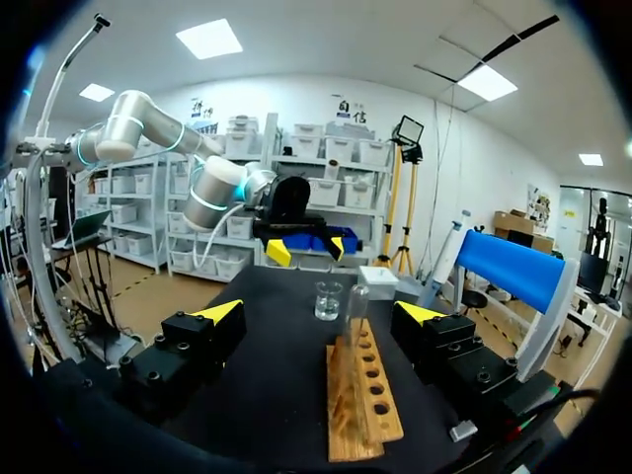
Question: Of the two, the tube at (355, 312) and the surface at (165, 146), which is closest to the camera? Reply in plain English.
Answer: Between the tube at (355, 312) and the surface at (165, 146), the one more in the foreground is the tube at (355, 312).

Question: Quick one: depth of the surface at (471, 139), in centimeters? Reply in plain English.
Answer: The camera sees the surface at (471, 139) at a depth of 224.9 cm.

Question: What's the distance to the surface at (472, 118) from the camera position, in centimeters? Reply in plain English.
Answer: Relative to the camera, the surface at (472, 118) sits at a depth of 218.3 cm.

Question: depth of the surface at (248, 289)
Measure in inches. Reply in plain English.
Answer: The surface at (248, 289) lies at roughly 23.4 in from the camera.

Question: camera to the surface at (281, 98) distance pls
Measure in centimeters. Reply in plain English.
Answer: The camera is separated from the surface at (281, 98) by 217.9 cm.

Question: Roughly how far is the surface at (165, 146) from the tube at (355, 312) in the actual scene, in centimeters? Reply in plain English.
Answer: The straight-line distance between the surface at (165, 146) and the tube at (355, 312) is 70.6 cm.

